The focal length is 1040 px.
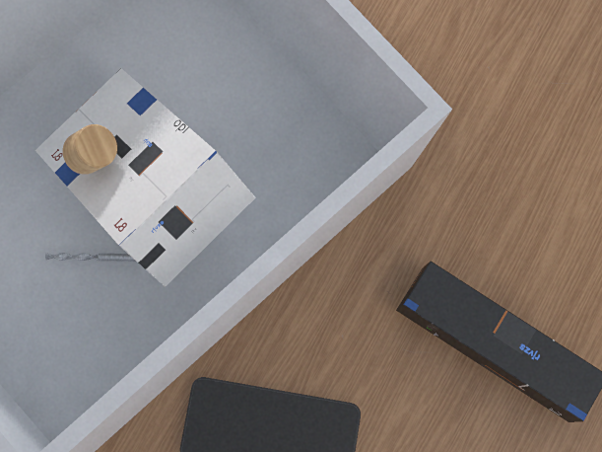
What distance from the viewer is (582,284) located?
0.922 m

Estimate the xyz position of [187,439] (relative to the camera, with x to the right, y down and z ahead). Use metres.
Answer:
(-0.094, 0.176, 0.862)

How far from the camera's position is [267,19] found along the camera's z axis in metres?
0.915

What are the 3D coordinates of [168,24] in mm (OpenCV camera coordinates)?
(-119, -181, 938)

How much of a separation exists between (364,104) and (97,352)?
305 millimetres

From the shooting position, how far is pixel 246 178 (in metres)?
0.915

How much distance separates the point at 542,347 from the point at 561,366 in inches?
0.85

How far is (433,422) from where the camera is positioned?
0.889 meters

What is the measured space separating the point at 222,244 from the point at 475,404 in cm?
25.7

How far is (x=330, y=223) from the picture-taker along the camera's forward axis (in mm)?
779

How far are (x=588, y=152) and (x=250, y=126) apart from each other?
0.307 meters

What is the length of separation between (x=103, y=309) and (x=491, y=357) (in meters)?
0.327

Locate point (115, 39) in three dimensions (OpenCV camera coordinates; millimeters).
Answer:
(-165, -166, 931)

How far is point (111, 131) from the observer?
82.4cm

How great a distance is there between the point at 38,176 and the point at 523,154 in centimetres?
43.0

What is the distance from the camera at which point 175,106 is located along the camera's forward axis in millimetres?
923

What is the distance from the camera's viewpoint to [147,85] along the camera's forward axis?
92.5cm

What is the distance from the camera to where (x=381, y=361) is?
89.5 cm
